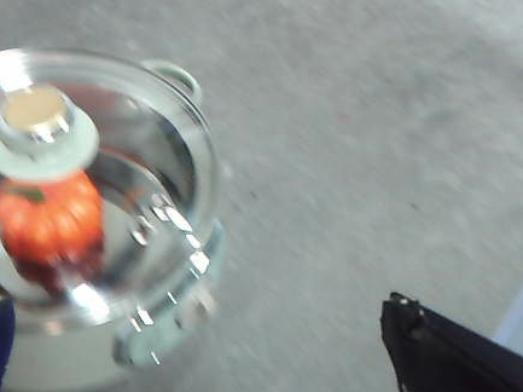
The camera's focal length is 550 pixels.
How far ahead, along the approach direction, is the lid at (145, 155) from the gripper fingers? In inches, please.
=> 13.4 in
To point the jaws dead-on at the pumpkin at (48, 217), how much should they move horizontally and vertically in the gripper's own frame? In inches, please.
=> 4.3 in left, then 3.0 in down
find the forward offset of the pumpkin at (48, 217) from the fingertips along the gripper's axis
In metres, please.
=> 0.251 m
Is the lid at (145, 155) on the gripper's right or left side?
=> Left
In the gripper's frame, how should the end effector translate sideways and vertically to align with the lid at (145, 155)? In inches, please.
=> 1.9 in left, then 2.1 in down
